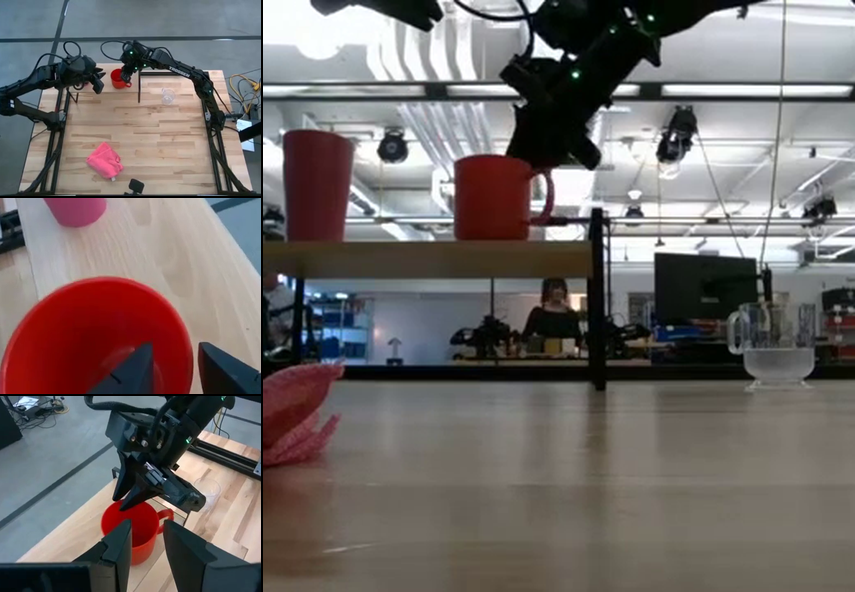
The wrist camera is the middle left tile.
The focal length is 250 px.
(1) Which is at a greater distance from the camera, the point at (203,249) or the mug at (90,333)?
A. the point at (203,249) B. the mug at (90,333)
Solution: A. the point at (203,249)
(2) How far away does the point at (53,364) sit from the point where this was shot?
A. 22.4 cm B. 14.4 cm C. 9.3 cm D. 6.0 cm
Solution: B. 14.4 cm
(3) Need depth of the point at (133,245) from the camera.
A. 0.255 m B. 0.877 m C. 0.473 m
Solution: A. 0.255 m
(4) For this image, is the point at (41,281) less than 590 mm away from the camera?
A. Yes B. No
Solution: A. Yes
